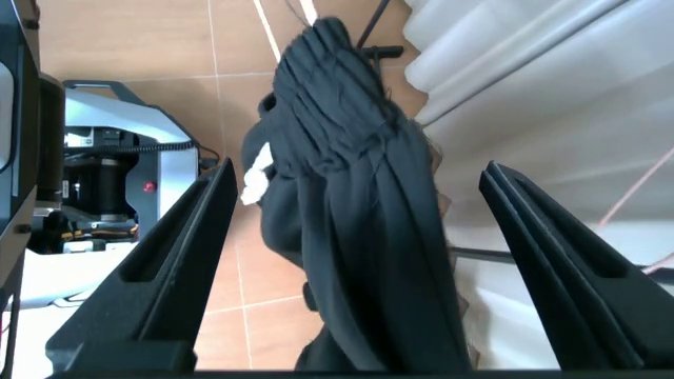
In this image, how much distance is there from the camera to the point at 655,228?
0.58 metres

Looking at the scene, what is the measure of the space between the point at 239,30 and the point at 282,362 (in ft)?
3.98

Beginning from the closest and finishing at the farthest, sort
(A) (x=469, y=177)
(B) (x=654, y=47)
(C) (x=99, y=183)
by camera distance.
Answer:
(B) (x=654, y=47), (C) (x=99, y=183), (A) (x=469, y=177)

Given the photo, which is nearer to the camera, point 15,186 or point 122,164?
point 15,186

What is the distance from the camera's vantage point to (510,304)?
1.01 meters

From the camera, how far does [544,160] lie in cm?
84.0

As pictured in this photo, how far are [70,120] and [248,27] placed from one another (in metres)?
0.68

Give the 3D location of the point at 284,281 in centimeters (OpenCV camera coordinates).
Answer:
(-17.9, 32.6, 121.2)

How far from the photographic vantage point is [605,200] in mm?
698

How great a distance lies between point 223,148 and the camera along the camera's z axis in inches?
47.32

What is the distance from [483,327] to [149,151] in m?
1.22

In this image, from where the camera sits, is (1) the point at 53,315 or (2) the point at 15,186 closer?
(2) the point at 15,186

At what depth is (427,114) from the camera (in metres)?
1.28

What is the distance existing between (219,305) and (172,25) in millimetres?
991

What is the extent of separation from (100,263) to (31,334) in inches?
17.12

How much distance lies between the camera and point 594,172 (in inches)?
29.78

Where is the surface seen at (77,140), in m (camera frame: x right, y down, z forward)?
(-0.694, -0.136, 0.900)

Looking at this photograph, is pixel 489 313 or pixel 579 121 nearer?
pixel 579 121

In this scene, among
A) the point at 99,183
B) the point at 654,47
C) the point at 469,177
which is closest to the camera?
the point at 654,47

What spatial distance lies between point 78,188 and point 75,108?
211 millimetres

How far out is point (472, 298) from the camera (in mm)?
1225

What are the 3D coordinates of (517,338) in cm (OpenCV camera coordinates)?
(55.4, 44.7, 101.1)

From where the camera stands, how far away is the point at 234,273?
3.866 ft
